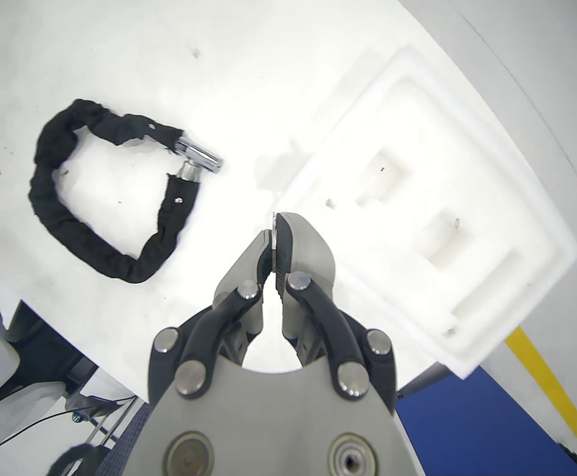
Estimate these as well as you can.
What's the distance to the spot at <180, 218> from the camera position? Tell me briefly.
Somewhere near 9.4 inches.

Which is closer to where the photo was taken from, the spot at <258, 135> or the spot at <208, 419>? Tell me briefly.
The spot at <208, 419>, by the look of it.

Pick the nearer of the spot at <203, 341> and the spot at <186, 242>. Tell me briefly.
The spot at <203, 341>, it seems.

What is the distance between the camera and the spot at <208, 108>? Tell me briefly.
That's 9.0 inches.

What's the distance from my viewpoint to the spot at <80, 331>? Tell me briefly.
Roughly 11.2 inches.

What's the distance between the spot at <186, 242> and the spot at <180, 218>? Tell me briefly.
Close to 1.3 inches.

